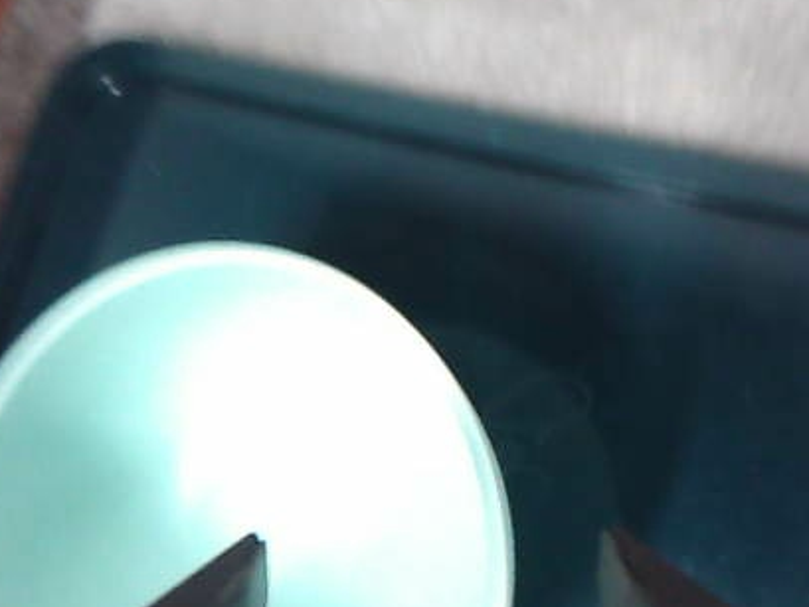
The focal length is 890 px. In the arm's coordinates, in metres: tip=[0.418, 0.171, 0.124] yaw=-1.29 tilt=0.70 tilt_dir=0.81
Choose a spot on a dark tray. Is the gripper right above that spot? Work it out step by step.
Dark tray: at (770, 372)
Going straight down, the gripper lands at: (499, 558)
Offset right in the image ~ 0.043 m
Offset up in the image ~ 0.038 m
Image right, in the arm's axes = (cos(yaw), sin(yaw)) = (cos(-1.29), sin(-1.29)) = (0.277, -0.961)
Image up, in the arm's axes = (-sin(yaw), cos(yaw)) = (0.961, 0.277)
Move = offset right * image right + offset up * image up = 0.043 * (0.277, -0.961) + 0.038 * (0.961, 0.277) = (0.048, -0.031) m
New position = tip + move = (0.418, 0.171) + (0.048, -0.031) = (0.466, 0.140) m
Length of the move = sqrt(0.048**2 + (-0.031)**2) = 0.057 m
Lined up (within 0.02 m)? 0.057 >= 0.02, so no
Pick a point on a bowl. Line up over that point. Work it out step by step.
Bowl: at (218, 509)
Going straight down, the gripper lands at: (499, 558)
Offset right in the image ~ -0.087 m
Offset up in the image ~ 0.009 m
Image right, in the arm's axes = (cos(yaw), sin(yaw)) = (cos(-1.29), sin(-1.29)) = (0.277, -0.961)
Image up, in the arm's axes = (-sin(yaw), cos(yaw)) = (0.961, 0.277)
Move = offset right * image right + offset up * image up = -0.087 * (0.277, -0.961) + 0.009 * (0.961, 0.277) = (-0.015, 0.086) m
New position = tip + move = (0.418, 0.171) + (-0.015, 0.086) = (0.403, 0.257) m
Length of the move = sqrt((-0.015)**2 + 0.086**2) = 0.087 m
Lined up to begin with (within 0.02 m)? 0.087 >= 0.02, so no
